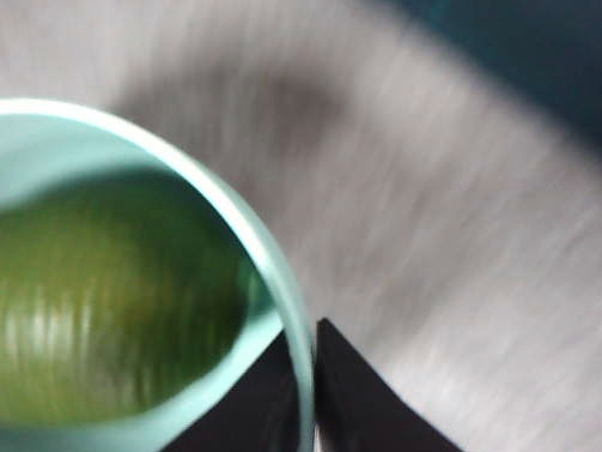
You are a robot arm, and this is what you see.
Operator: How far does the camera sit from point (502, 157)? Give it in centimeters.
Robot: 15.6
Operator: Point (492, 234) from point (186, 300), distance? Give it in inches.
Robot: 3.7
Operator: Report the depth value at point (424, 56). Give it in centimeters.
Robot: 15.4
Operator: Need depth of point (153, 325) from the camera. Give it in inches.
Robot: 4.3
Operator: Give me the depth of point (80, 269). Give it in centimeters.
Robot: 10.7
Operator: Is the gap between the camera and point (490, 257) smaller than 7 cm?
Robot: No.
